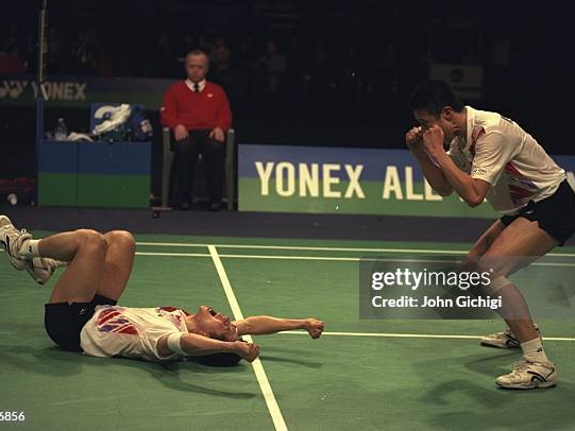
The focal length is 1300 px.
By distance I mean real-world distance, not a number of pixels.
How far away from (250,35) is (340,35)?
1.91 m

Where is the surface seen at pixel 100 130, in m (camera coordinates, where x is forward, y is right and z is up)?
(13.74, -1.97, 0.90)

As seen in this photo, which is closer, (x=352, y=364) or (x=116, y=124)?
(x=352, y=364)

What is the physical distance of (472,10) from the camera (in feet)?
86.7

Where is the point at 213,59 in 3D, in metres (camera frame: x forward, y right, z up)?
(23.50, -1.34, 2.81)

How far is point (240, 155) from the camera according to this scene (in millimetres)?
13670

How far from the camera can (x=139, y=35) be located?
25.0 meters

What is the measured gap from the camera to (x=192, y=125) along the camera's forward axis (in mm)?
13691

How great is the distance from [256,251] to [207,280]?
60.6 inches

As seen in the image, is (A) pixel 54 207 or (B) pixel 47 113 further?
(B) pixel 47 113

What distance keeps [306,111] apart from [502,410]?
18364mm

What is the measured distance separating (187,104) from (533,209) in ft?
22.7

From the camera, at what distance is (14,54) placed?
22158 millimetres

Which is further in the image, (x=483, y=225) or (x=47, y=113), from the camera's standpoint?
(x=47, y=113)

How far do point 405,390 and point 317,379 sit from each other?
1.64ft

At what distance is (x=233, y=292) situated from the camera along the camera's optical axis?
953cm

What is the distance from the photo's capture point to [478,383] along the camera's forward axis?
7208mm

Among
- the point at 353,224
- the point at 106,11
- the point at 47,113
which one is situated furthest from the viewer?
the point at 106,11

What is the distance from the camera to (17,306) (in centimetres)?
876

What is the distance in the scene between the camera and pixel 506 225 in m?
7.82

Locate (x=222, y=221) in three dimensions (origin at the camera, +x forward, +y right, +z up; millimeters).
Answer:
(13140, -655, -59)

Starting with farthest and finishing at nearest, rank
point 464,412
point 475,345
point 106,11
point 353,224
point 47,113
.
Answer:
1. point 106,11
2. point 47,113
3. point 353,224
4. point 475,345
5. point 464,412

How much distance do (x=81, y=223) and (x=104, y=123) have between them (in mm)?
1491
